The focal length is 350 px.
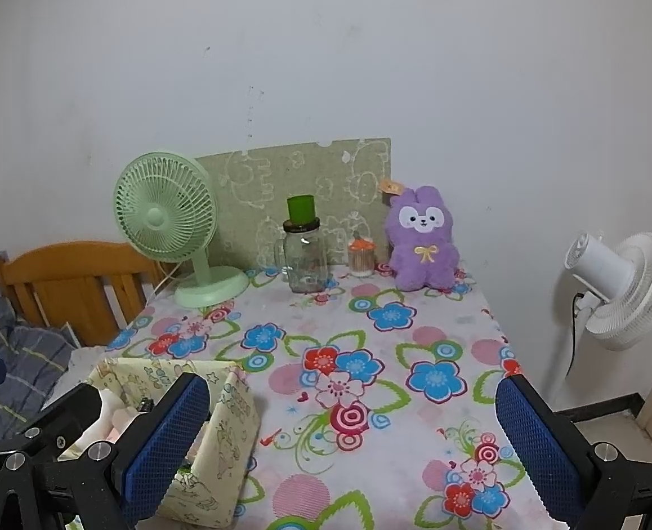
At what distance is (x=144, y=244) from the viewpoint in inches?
23.57

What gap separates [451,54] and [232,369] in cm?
71.1

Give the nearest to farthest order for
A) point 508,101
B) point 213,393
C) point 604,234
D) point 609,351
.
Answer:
point 213,393, point 508,101, point 604,234, point 609,351

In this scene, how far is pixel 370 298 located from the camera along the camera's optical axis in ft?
2.119

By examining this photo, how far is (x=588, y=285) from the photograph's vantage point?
602 millimetres

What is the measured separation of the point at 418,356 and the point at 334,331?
0.148 m

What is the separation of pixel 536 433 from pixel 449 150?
2.339 ft

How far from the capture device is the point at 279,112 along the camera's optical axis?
0.697 metres

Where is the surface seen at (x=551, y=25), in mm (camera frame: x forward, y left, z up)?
(527, -502, 563)

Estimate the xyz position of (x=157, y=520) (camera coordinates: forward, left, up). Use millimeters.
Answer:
(254, 181, -259)

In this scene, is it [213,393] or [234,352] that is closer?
[213,393]

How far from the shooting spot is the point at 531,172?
678 mm

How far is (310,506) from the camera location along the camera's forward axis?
27.7 centimetres

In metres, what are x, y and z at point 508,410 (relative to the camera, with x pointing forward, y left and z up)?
(0.094, -0.059, -0.047)

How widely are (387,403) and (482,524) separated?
0.195m

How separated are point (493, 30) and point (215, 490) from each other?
2.952 ft

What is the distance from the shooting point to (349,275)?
753 millimetres

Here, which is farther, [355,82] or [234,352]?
[355,82]

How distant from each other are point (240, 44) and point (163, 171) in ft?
1.142

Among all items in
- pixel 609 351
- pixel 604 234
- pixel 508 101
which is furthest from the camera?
pixel 609 351

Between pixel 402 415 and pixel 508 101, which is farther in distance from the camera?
pixel 508 101

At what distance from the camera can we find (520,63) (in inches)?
22.98

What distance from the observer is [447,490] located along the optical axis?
0.887ft
